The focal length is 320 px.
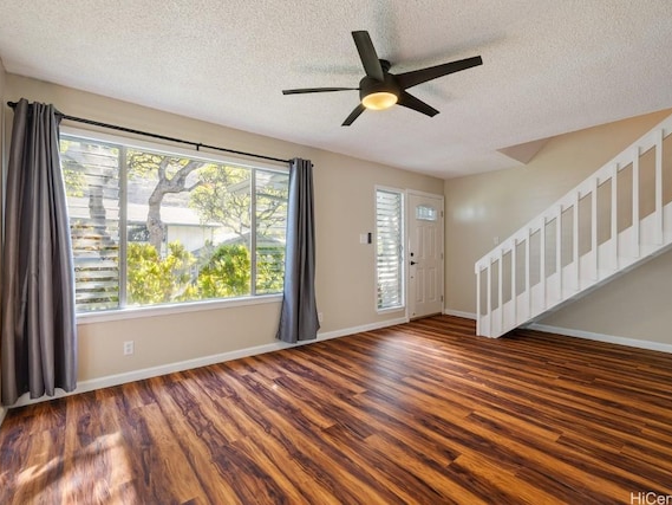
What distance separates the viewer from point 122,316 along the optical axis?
2.93 meters

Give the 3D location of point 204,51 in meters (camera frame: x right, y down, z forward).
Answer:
(-0.87, -1.34, 2.17)

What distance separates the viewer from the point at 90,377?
9.18 ft

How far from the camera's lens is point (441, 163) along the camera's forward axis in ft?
15.8

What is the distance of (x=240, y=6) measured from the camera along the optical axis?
5.81 feet

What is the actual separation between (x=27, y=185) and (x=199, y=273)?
1.46 meters

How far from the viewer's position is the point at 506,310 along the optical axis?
4148mm

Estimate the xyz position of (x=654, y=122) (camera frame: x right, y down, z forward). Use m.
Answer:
(3.80, -1.55, 3.64)

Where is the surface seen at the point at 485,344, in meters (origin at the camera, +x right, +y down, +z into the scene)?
(1.89, 1.16, 3.93)

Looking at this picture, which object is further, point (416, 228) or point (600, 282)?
point (416, 228)

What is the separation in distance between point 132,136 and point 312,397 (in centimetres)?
279

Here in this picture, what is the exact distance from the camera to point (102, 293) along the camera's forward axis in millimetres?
2888

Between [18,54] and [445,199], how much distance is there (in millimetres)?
5573

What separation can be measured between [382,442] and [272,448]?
669 millimetres

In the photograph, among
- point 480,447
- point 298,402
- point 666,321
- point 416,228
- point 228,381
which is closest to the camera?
point 480,447

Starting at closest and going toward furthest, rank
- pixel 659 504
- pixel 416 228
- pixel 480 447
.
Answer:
pixel 659 504, pixel 480 447, pixel 416 228

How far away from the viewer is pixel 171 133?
319 cm

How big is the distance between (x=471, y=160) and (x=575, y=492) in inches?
160

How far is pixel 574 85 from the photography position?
2488mm

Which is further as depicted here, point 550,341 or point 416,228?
point 416,228

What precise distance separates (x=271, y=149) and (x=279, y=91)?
116 centimetres

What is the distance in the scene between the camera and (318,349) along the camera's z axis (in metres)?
3.88

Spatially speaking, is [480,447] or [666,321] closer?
[480,447]
